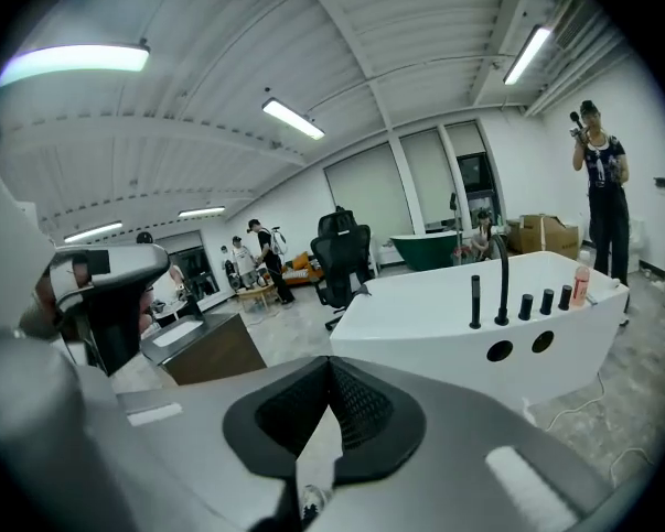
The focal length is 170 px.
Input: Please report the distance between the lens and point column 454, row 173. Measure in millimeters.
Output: 2472 mm
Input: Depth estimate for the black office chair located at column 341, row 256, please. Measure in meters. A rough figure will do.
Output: 1.33 m
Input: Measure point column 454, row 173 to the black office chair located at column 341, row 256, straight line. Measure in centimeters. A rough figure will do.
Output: 297 cm
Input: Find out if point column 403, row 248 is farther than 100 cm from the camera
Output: yes
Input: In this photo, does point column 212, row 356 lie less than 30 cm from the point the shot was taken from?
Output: no
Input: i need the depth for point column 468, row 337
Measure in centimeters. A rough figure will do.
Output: 45 cm
